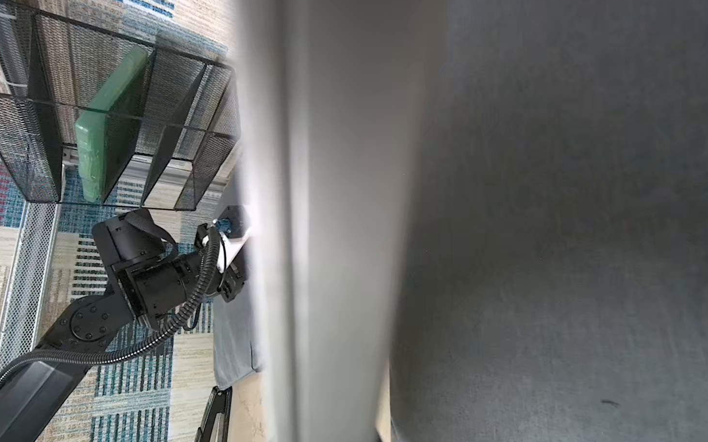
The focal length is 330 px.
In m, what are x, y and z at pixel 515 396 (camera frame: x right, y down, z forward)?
(0.086, 0.089, 0.180)

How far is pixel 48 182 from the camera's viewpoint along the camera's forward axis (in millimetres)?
530

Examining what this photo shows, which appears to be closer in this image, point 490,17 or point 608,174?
point 608,174

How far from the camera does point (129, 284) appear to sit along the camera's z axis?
0.39 metres

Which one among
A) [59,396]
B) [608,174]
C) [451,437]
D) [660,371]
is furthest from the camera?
[59,396]

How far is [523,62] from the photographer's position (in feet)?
0.67

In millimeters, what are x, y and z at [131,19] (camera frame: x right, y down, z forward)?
(-318, -267, 454)

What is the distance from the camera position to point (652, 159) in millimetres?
151

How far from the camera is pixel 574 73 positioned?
0.598 ft

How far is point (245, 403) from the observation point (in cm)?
59.2

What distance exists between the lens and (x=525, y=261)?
18.5cm

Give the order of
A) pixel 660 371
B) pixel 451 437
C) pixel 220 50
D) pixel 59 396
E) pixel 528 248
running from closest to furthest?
pixel 660 371 < pixel 528 248 < pixel 451 437 < pixel 59 396 < pixel 220 50

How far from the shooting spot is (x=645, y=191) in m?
0.15

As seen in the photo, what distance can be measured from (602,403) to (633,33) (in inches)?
6.12

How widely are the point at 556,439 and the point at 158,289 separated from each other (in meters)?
0.43

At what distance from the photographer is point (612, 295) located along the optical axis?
0.15 meters

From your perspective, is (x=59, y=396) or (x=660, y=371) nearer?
(x=660, y=371)

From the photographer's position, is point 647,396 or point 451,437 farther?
point 451,437

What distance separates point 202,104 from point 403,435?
1.955 feet

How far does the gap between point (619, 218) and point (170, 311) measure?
1.533ft

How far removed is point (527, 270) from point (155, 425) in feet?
2.67

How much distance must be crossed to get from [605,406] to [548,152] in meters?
0.12

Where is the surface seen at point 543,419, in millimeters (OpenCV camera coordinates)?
(94, 93, 168)
